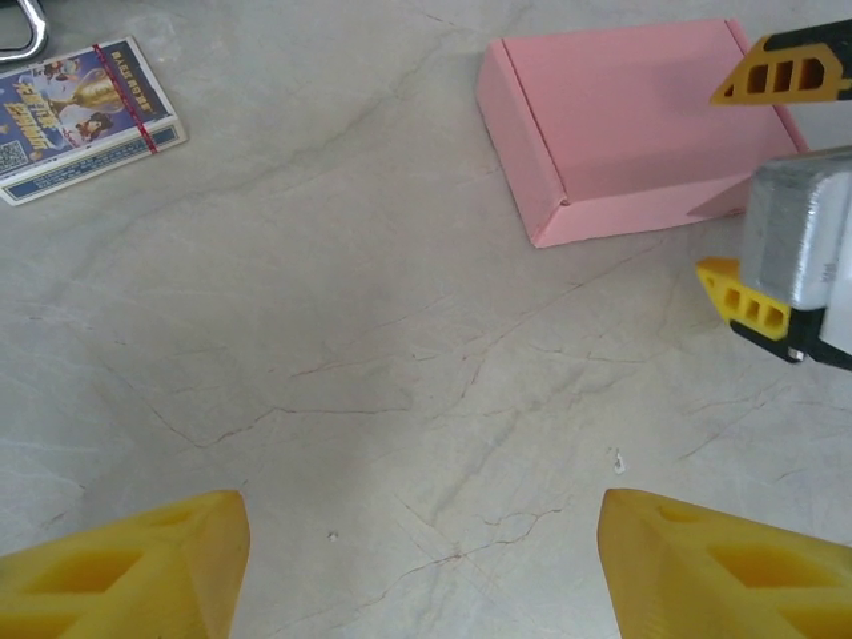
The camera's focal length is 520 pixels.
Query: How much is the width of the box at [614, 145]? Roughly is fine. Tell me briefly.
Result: My estimate is 14 cm.
